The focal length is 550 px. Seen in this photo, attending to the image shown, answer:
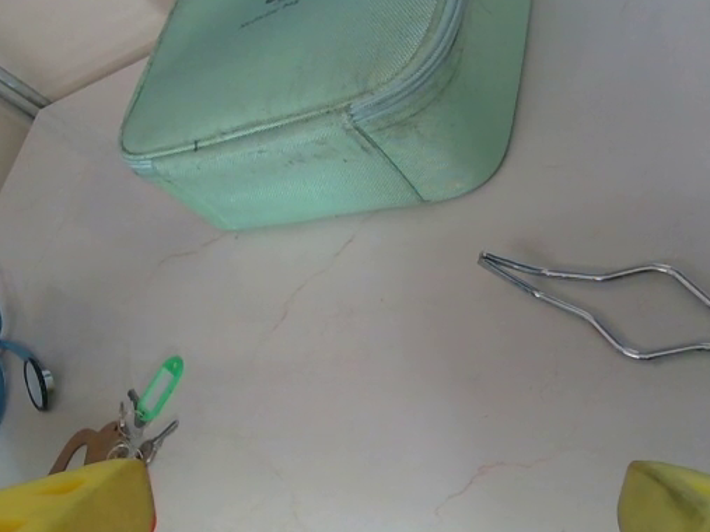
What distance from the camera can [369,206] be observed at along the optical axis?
0.338 metres

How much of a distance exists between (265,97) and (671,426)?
0.255 m

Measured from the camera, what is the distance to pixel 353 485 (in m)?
0.274

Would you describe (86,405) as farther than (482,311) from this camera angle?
Yes

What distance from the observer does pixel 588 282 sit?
0.831 feet

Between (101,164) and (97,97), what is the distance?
0.477 ft

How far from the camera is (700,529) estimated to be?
0.069 m

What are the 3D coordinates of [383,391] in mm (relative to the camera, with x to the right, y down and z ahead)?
(15, 67, 289)

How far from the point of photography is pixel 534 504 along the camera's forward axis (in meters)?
0.223

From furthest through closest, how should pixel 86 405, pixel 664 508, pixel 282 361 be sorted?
pixel 86 405, pixel 282 361, pixel 664 508

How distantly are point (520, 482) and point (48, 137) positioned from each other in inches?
29.00

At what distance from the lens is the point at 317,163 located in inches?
12.09

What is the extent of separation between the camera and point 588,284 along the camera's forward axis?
253 millimetres

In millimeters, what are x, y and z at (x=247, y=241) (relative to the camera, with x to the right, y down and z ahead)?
(-79, -18, 409)

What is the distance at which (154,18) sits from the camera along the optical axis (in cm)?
66.7

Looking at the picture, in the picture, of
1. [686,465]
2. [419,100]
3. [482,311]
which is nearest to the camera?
[686,465]

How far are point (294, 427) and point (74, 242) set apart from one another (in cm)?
36.9

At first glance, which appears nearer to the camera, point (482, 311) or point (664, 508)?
point (664, 508)

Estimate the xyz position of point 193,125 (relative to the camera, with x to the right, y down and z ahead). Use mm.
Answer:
(-96, -84, 338)

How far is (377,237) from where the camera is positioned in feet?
1.114

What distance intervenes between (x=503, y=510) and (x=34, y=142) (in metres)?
0.772

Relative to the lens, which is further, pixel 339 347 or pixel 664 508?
pixel 339 347

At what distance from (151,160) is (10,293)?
34.9cm
